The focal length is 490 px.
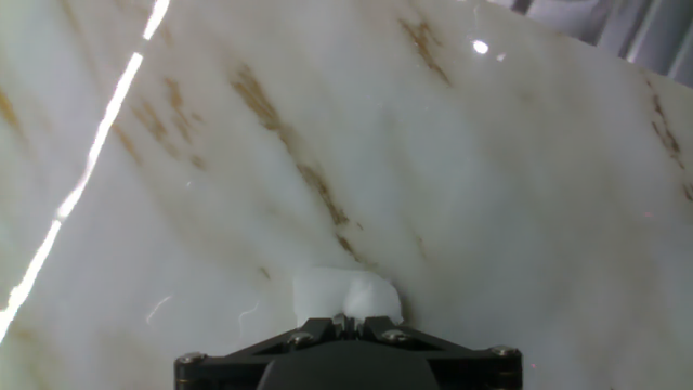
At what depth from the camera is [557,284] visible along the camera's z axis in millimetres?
259

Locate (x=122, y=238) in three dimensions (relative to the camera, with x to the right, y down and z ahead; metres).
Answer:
(-0.125, 0.027, 0.271)

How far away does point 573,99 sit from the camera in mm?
259

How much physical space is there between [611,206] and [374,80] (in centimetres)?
14.1

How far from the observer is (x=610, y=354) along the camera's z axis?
0.843 feet

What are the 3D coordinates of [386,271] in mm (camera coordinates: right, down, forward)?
(20, 44, 264)

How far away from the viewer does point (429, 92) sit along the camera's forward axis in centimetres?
26.3

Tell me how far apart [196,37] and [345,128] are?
0.10 meters

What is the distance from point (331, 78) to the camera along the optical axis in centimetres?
26.5

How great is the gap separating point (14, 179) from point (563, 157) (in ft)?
0.98

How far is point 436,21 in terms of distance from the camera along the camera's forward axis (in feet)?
0.86

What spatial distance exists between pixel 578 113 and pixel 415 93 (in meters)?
0.09

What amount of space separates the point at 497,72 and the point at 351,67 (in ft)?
0.26

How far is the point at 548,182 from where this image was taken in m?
0.26

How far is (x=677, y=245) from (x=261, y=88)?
0.23 m

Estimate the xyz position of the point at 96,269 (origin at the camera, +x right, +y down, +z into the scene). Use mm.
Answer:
(-139, 43, 271)

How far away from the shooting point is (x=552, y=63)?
0.26 meters

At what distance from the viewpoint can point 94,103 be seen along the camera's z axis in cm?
27.1
